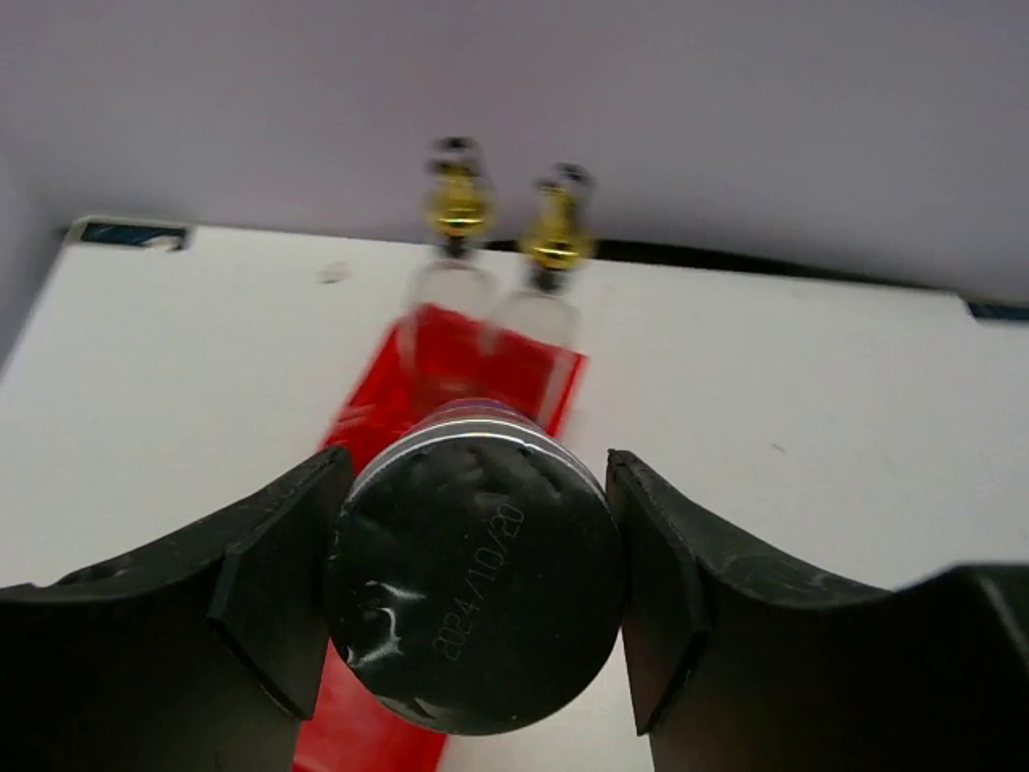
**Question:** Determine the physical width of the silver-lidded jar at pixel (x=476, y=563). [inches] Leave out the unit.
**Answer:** 2.2

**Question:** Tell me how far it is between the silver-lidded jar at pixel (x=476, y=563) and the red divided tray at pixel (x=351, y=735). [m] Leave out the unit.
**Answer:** 0.353

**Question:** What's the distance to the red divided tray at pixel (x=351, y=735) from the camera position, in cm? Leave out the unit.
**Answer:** 39.8

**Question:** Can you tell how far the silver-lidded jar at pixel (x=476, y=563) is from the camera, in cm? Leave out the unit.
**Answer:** 11.3

